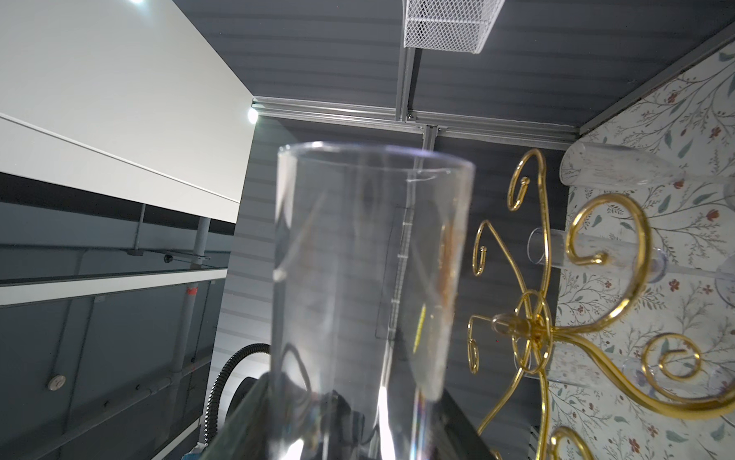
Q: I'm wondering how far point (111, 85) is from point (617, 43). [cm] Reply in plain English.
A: Point (617, 43) and point (111, 85) sit about 192.2 centimeters from each other.
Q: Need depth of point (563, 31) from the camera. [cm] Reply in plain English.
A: The photo places point (563, 31) at a depth of 50.1 centimeters.
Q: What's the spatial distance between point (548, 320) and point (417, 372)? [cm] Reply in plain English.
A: Straight-line distance, point (548, 320) to point (417, 372): 17.7 centimeters.
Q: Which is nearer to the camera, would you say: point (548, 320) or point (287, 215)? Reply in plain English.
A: Of point (548, 320) and point (287, 215), the one in front from the camera's view is point (287, 215).
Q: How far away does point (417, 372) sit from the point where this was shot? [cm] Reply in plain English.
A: From the viewpoint of this photo, point (417, 372) is 7.5 centimeters away.
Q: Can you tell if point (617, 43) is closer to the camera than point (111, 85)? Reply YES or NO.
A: YES
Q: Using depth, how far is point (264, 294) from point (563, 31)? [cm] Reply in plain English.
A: Measured in 3D, the distance from point (264, 294) to point (563, 31) is 89.6 centimeters.
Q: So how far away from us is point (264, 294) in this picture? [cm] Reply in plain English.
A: The camera is separated from point (264, 294) by 83.8 centimeters.
